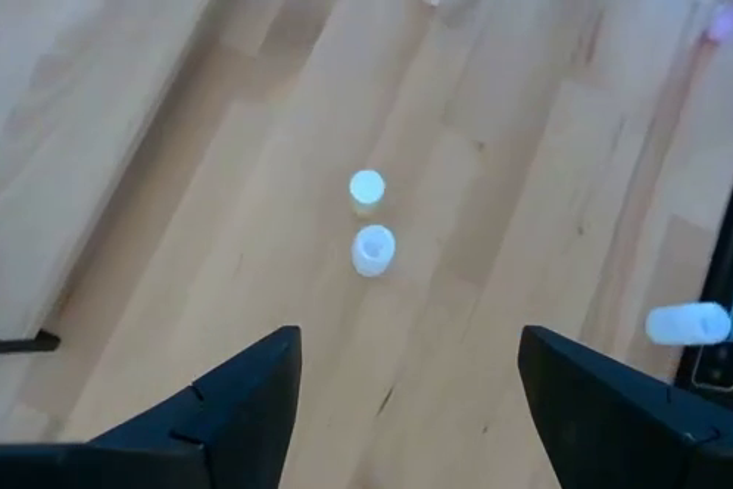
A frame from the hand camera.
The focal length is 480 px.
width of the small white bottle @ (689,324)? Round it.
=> ~3 cm.
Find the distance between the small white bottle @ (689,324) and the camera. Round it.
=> ~38 cm.
